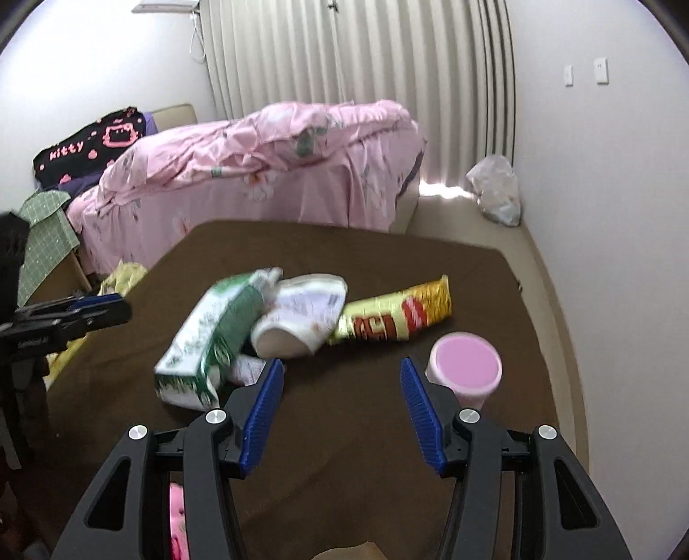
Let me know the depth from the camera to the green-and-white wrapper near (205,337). ~19.4 cm
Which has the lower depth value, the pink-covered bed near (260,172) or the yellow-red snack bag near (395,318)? the yellow-red snack bag
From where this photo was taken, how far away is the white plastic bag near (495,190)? ~147.0 cm
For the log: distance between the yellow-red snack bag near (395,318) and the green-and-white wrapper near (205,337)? ~16.3 cm
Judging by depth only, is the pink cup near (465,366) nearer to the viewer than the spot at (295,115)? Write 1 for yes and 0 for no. 1
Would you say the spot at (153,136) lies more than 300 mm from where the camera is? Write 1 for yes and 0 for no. 1
